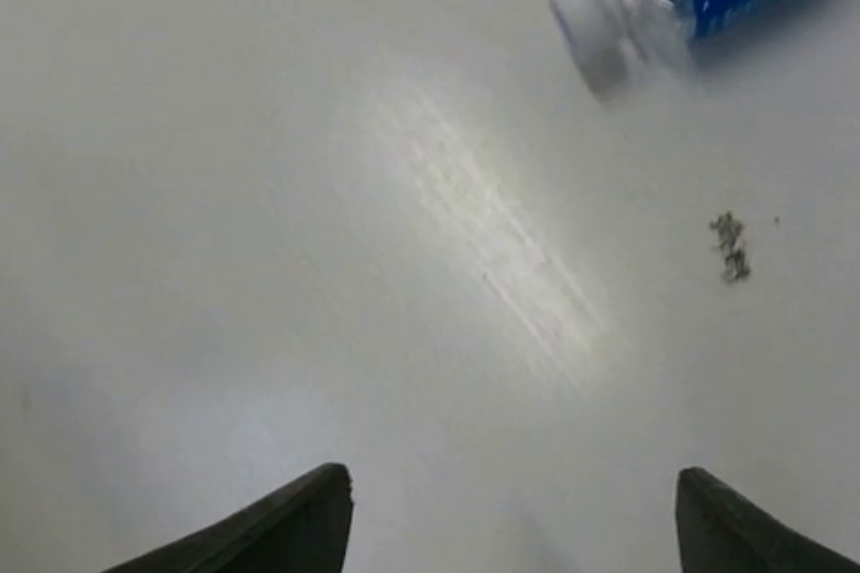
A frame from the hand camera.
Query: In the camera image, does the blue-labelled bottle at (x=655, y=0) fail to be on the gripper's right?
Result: No
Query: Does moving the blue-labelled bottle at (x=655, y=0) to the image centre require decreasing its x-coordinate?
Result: Yes
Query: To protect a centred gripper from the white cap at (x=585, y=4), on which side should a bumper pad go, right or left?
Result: Right
